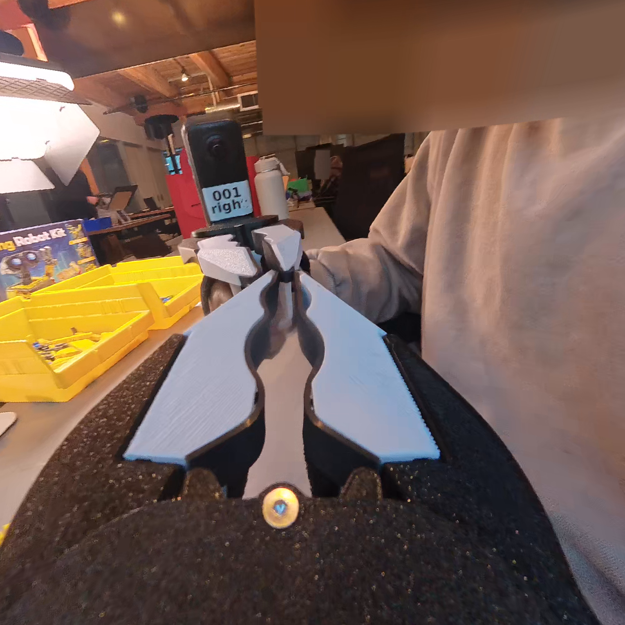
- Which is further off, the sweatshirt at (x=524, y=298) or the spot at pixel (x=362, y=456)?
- The sweatshirt at (x=524, y=298).
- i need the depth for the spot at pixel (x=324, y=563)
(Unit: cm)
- 4.6 centimeters.
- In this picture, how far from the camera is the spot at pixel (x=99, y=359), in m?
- 0.440 meters.
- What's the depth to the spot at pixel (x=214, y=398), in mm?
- 75 millimeters.
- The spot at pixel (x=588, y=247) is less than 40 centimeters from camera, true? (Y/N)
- Y.
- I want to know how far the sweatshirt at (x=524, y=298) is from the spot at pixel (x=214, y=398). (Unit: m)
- 0.211 meters.
